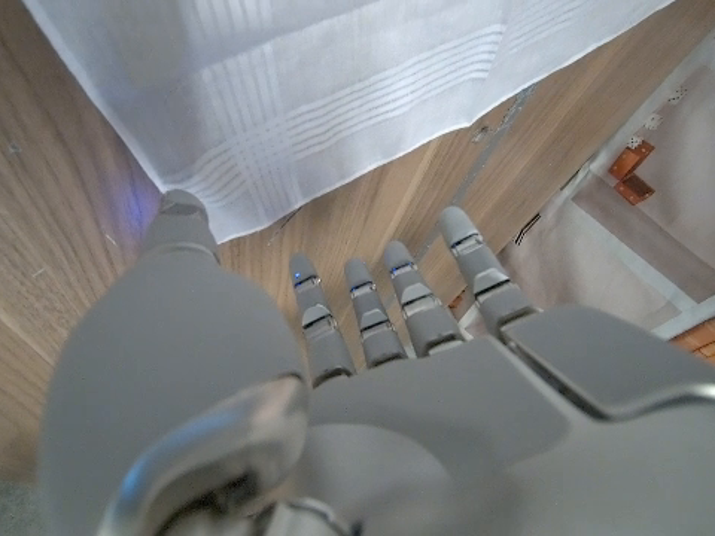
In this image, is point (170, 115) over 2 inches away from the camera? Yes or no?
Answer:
yes
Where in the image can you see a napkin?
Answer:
(340, 104)
